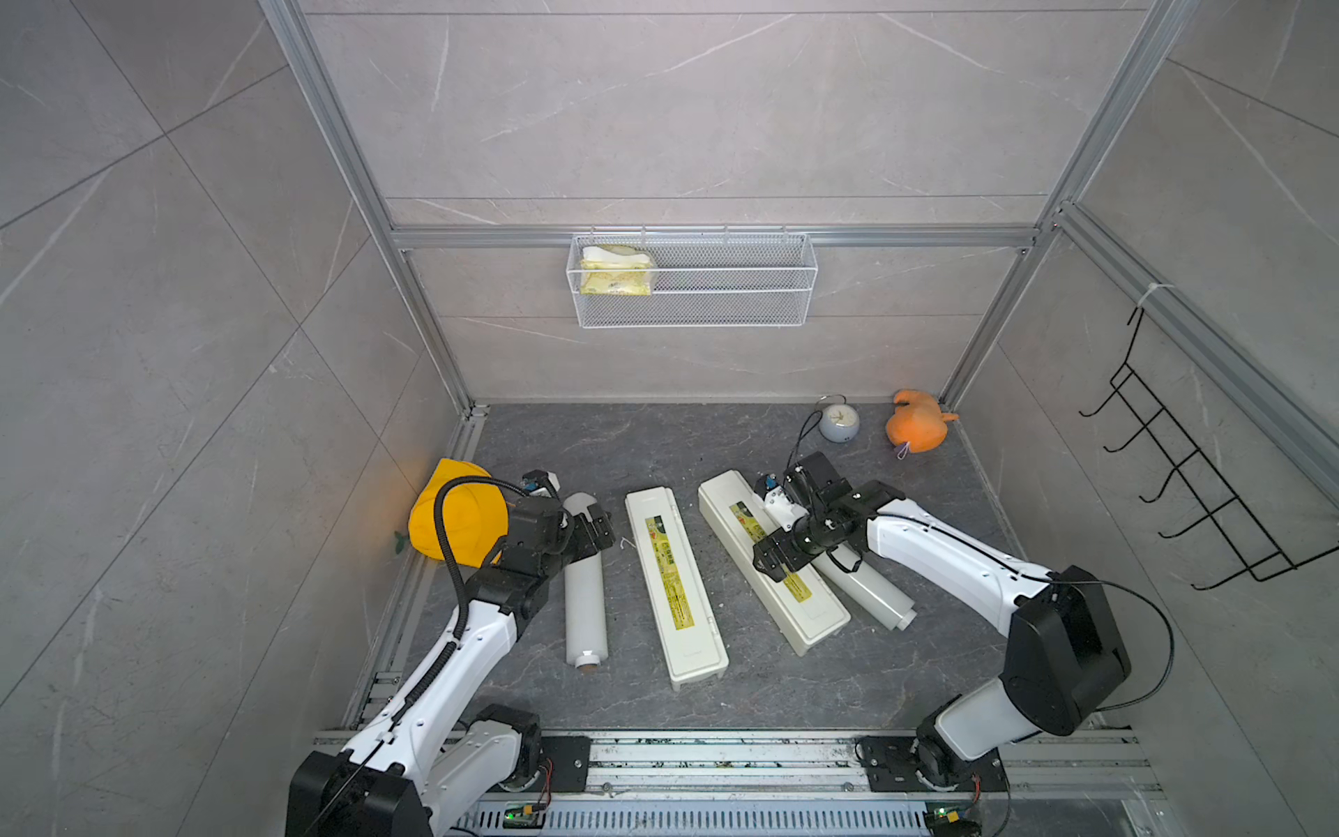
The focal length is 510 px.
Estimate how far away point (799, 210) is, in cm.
90.9
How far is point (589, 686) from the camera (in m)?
0.827
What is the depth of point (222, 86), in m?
0.617
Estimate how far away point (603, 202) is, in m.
0.897
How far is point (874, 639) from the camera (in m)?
0.876
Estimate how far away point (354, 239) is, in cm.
86.5
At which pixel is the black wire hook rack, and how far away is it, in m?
(1261, 560), 0.589 m
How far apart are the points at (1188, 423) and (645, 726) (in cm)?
88.9
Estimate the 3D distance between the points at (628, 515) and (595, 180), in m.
0.590
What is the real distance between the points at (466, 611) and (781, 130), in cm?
82.2
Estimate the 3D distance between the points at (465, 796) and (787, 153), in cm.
98.4
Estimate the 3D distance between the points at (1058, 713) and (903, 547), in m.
0.190
